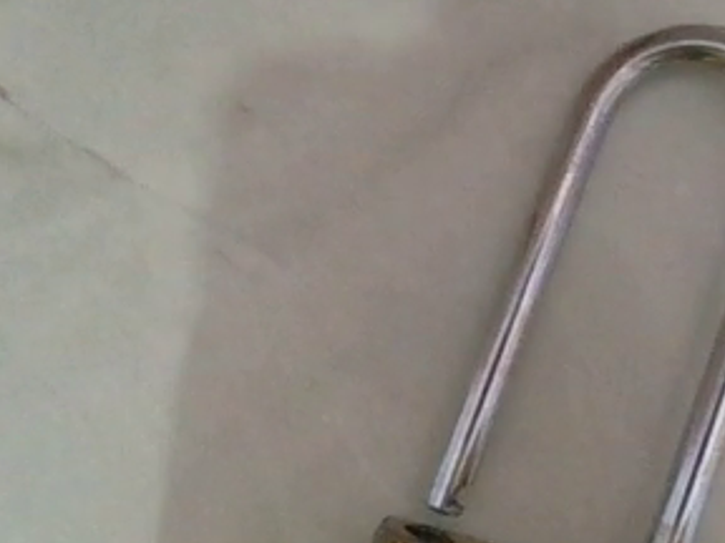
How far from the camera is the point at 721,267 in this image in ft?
0.311

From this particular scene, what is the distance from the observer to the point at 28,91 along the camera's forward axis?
0.105m

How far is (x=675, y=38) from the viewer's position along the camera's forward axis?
96 mm

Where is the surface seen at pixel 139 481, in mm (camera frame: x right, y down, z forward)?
(-22, 21, 101)

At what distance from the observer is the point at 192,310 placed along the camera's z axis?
102 millimetres

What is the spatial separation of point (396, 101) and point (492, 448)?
36mm

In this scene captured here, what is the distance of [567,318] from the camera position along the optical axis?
9.6cm

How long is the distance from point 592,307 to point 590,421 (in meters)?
0.011

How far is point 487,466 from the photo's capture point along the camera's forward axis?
0.316ft

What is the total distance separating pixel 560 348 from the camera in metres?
0.096

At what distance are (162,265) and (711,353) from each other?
5.5 cm

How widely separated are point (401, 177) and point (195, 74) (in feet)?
0.077

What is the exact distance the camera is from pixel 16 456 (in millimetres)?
103

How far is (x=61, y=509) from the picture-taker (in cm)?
10.2

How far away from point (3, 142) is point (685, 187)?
0.069m

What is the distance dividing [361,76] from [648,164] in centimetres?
3.0

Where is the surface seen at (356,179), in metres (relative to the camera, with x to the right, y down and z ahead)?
(0.000, -0.009, 0.100)

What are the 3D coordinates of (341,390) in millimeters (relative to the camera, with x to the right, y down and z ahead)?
(-2, 12, 99)
